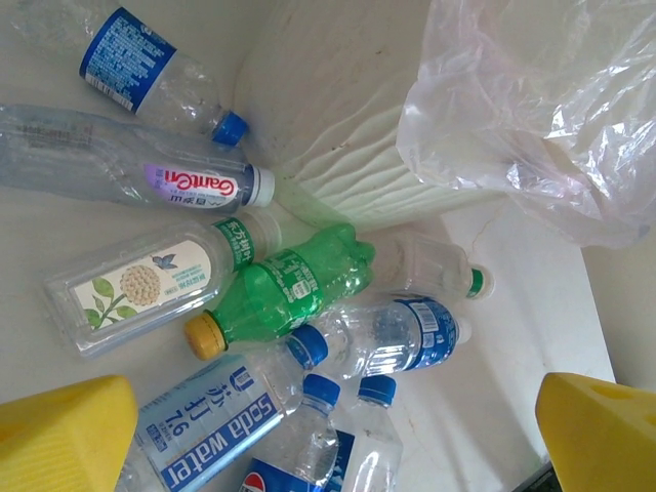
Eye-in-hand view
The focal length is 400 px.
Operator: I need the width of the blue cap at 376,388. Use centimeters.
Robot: I'd put it at 2.1 centimeters.
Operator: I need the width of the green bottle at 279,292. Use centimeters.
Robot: I'd put it at 5.3 centimeters.
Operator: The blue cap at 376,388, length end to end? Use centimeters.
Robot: Estimated 3.0 centimeters.
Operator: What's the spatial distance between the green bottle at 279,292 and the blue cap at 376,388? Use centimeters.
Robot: 12.5 centimeters or so.
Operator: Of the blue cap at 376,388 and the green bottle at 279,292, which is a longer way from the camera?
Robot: Looks like the blue cap.
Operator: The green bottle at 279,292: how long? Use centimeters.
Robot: Maybe 16.3 centimeters.
